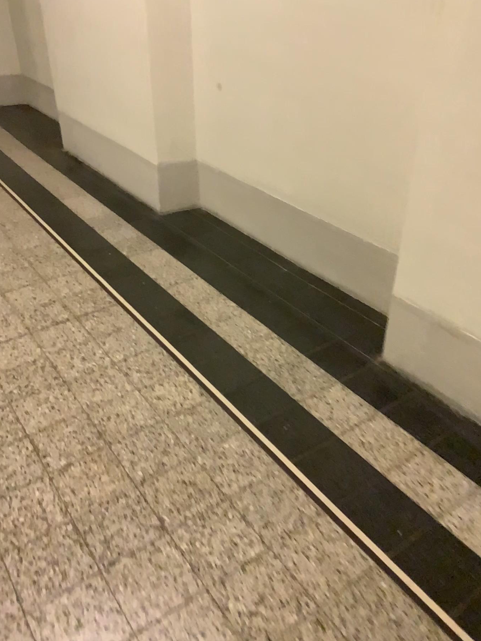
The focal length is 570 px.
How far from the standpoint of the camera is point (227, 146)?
3178 mm

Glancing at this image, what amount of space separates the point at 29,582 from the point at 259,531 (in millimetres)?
617

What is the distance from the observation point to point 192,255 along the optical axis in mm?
3054

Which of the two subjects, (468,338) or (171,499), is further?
(468,338)

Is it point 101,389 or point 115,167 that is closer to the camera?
point 101,389

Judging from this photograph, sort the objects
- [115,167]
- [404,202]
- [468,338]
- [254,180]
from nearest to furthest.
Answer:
[468,338] < [404,202] < [254,180] < [115,167]

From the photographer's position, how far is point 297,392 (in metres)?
2.11

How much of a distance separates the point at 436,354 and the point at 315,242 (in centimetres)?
97

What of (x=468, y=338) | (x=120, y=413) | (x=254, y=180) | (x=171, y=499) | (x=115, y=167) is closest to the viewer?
(x=171, y=499)

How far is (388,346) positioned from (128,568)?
1241 millimetres

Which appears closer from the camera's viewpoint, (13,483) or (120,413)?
(13,483)

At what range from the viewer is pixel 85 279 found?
9.30ft

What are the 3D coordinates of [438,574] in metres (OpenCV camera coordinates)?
(0.51, 0.66, 1.50)

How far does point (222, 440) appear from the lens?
1908 mm

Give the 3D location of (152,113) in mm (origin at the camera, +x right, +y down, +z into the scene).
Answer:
(-496, -1165, 3181)

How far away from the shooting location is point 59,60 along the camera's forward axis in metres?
4.20

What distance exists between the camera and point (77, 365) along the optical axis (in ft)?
7.38

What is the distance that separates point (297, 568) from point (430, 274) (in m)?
1.03

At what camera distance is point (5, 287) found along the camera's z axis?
2765 mm

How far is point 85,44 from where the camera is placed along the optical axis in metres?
3.74

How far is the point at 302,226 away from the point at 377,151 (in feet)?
2.13

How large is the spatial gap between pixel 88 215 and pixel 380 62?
6.71 ft

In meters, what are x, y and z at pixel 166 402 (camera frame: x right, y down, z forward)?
(-0.27, 0.30, 2.07)
